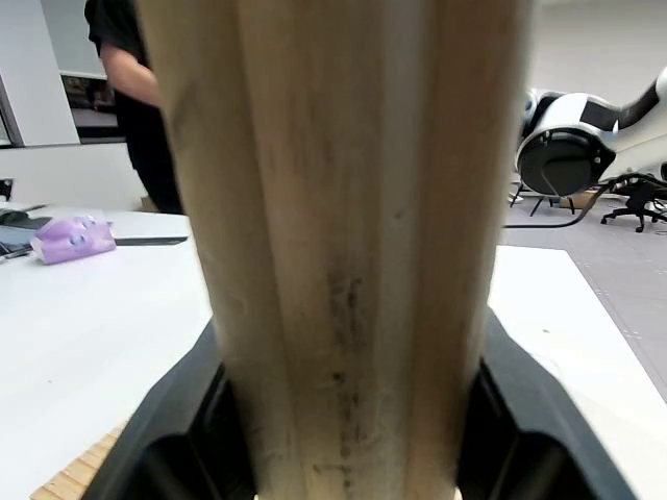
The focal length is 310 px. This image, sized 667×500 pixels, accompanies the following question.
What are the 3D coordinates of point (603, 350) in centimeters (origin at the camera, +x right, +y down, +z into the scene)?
(27.0, 8.2, 33.0)

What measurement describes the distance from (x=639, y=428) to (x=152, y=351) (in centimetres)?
45.2

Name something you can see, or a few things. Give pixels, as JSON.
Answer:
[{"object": "leg", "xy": [344, 240]}]

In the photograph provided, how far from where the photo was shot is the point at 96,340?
36.9cm

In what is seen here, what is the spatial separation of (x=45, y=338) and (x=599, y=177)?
605 mm

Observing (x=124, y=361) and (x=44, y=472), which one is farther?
(x=124, y=361)

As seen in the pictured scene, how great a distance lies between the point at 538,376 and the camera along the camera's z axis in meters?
0.058

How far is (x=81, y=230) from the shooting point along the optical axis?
62.1cm

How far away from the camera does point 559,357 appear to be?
12.72 inches

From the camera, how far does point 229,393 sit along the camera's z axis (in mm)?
60

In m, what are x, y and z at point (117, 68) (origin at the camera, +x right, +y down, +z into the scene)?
(-0.630, -0.562, 0.871)

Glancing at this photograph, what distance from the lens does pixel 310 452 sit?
63 mm

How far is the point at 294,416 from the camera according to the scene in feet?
0.197

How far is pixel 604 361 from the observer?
12.38 inches

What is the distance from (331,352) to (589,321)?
441mm

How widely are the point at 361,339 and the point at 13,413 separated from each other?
0.377 metres

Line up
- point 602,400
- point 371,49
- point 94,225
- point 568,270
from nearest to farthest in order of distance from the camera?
point 371,49
point 602,400
point 568,270
point 94,225

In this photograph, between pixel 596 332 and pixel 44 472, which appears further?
pixel 596 332
